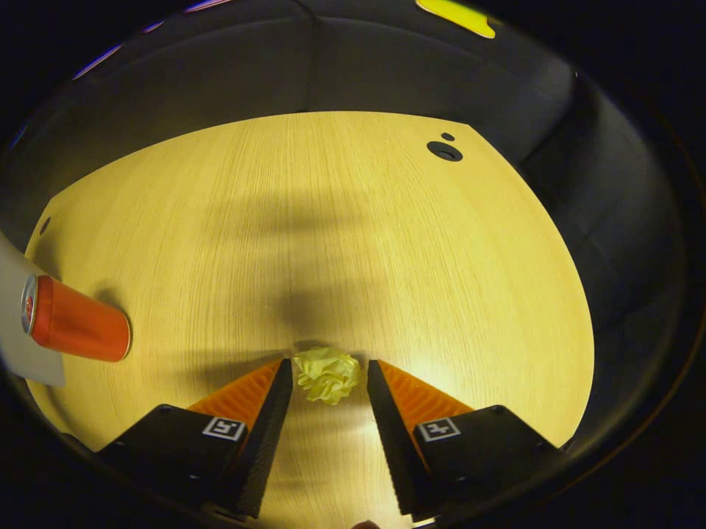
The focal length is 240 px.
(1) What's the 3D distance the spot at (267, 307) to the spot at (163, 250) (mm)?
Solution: 144 millimetres.
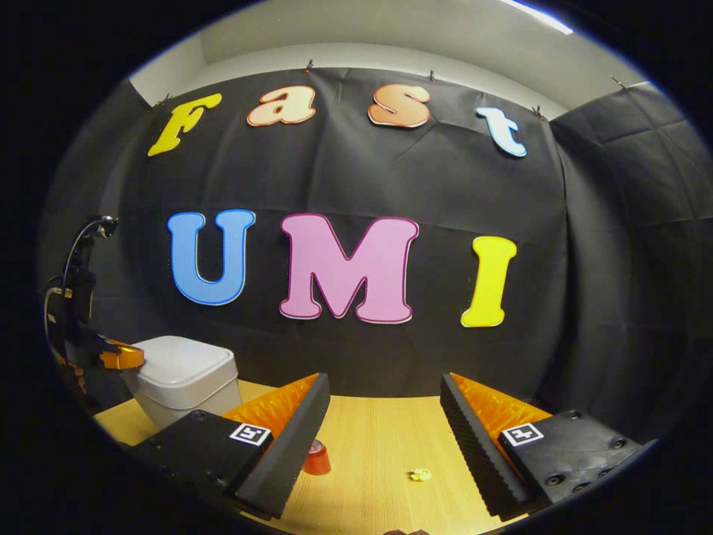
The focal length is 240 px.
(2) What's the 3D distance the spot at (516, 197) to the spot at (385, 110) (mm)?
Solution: 640 millimetres.
